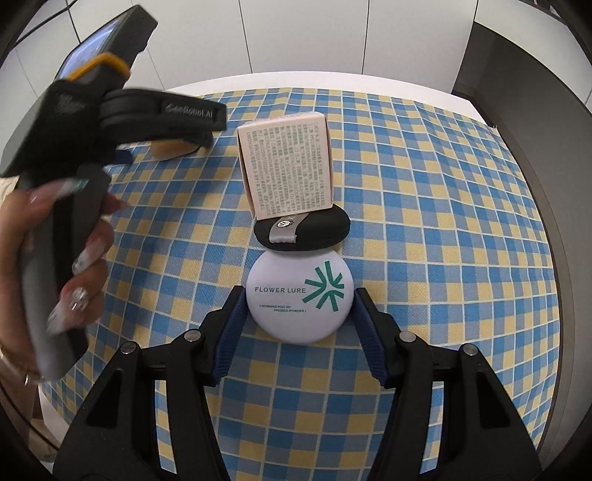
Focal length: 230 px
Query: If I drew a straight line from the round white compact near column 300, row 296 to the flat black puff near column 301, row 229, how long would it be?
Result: Best guess: 0.033 m.
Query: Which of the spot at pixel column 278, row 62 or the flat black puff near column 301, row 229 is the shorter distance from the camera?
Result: The closer one is the flat black puff near column 301, row 229.
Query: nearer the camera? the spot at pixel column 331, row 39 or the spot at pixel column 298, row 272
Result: The closer one is the spot at pixel column 298, row 272.
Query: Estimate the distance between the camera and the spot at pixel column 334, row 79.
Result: 0.228 m from the camera.
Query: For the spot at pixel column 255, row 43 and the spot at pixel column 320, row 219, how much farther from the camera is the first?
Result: Close to 0.551 m.
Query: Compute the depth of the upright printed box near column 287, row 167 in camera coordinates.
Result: It's 0.105 m away.
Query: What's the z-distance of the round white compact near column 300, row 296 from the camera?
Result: The round white compact near column 300, row 296 sits about 0.109 m away.
